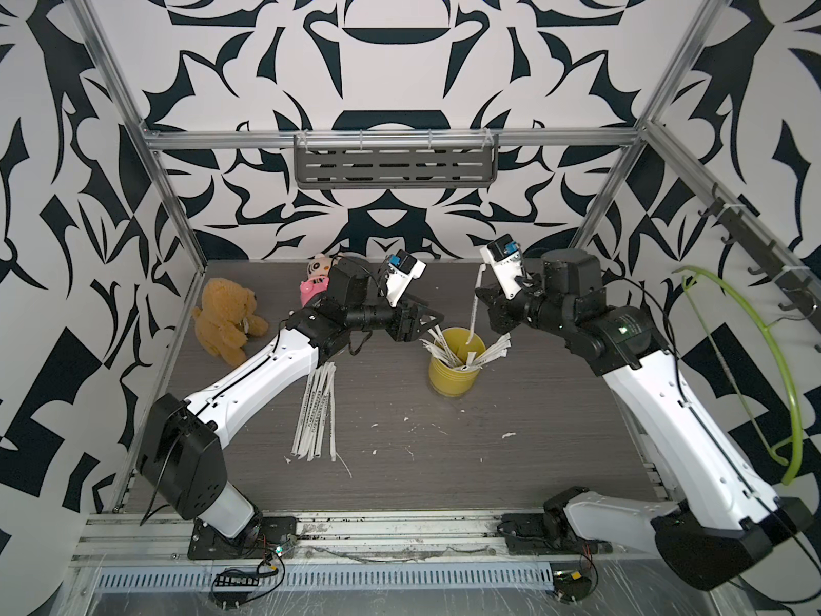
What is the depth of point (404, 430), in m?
0.90
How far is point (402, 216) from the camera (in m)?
1.15
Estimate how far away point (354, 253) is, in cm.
124.4
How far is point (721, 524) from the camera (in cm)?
39.0
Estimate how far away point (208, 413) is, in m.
0.45
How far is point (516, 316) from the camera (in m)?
0.59
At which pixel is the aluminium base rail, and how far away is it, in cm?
(406, 536), 77.1 cm
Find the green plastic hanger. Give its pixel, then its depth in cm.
(687, 281), 80.2 cm
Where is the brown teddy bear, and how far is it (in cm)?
(225, 318), 88.5 cm
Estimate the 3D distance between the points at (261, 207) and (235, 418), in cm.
79.6
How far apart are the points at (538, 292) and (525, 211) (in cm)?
65.4
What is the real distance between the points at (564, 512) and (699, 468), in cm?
30.7
